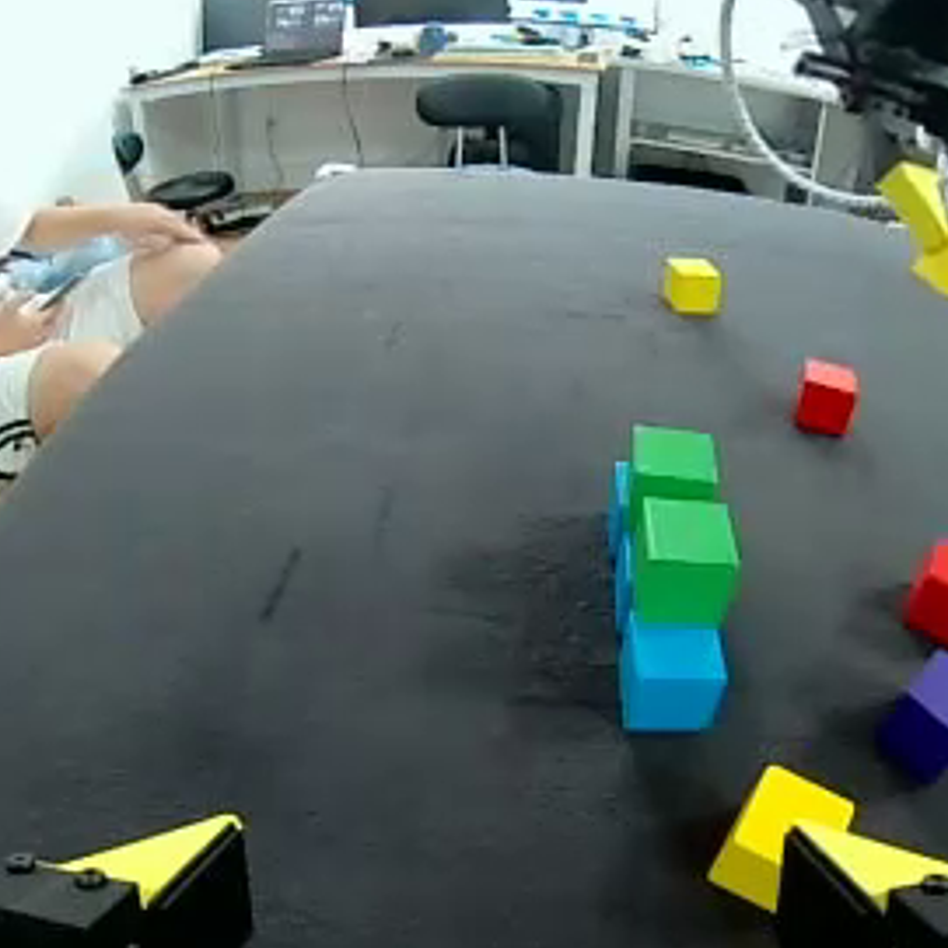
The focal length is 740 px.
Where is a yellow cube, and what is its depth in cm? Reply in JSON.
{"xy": [690, 281], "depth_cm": 47.0}
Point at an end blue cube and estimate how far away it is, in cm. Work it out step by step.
Location: (673, 666)
Endpoints: (620, 675), (725, 675)
Apparent span = 725 - 620 = 105 px
Actual span ≈ 3.4 cm
Depth = focal length * actual span / apparent span = 740 * 3.4 / 105 = 24.0 cm
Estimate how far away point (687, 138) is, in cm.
239.6
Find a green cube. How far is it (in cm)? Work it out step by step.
Location: (680, 543)
Endpoints: (685, 501), (685, 624)
Apparent span = 624 - 501 = 123 px
Actual span ≈ 4.1 cm
Depth = focal length * actual span / apparent span = 740 * 4.1 / 123 = 24.7 cm
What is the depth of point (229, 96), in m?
2.48
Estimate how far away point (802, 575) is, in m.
0.31
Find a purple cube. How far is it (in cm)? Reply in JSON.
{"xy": [939, 718], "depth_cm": 21.6}
